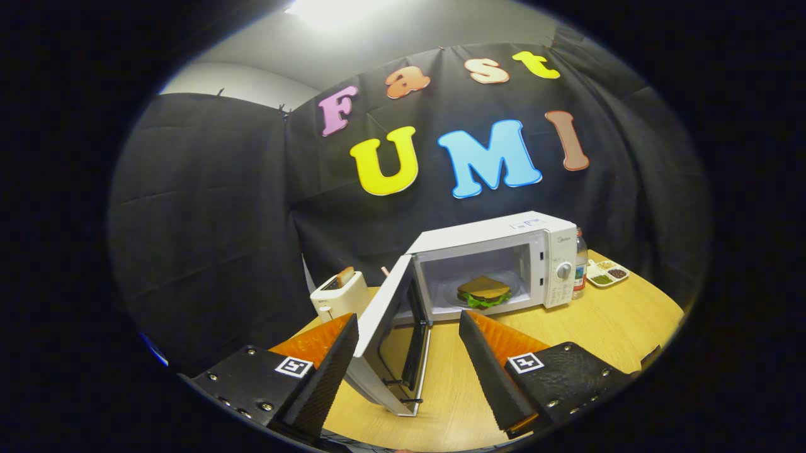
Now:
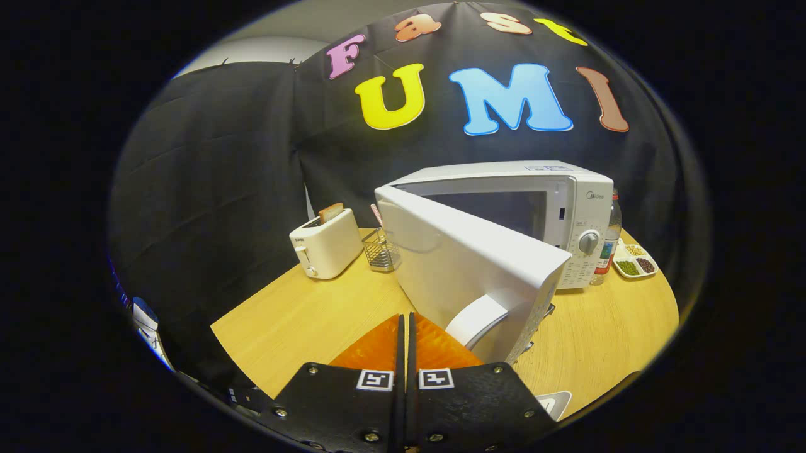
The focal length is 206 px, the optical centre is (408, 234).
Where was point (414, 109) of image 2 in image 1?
[408, 176]
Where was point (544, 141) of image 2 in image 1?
[519, 194]
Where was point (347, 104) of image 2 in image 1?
[342, 165]
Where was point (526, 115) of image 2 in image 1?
[503, 174]
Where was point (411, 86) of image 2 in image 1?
[404, 151]
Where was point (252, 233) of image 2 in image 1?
[254, 292]
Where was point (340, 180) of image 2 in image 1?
[338, 241]
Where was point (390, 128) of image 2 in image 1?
[386, 193]
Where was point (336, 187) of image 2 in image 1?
[334, 248]
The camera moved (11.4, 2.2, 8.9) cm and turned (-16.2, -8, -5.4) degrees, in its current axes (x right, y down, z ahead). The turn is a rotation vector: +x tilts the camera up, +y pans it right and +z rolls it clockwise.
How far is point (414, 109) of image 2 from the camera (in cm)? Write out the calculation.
Same point in image 1: (408, 176)
Lens distortion: too large to triangulate
Depth ≈ 59.5 cm
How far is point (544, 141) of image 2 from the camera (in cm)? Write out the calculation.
Same point in image 1: (519, 194)
Lens distortion: too large to triangulate
Depth ≈ 46.1 cm
